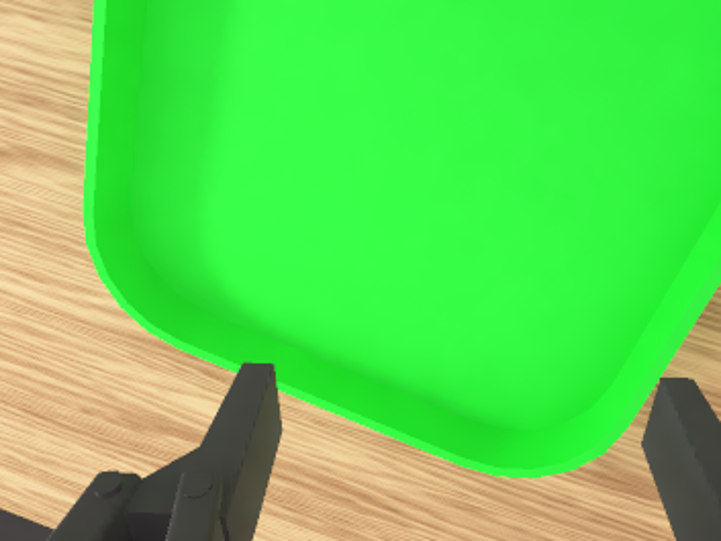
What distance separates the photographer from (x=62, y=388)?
0.37 m

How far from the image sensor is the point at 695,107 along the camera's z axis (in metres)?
0.20

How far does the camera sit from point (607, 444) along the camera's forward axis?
246 millimetres

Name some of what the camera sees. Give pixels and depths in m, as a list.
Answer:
- tray (483,54): 0.216 m

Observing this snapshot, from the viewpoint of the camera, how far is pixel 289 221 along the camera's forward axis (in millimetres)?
273

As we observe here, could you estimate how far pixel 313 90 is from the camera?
0.24 m

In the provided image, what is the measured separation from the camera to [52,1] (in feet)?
0.86

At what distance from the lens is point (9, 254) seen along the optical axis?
1.108 ft

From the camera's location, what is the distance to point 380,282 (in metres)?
0.27
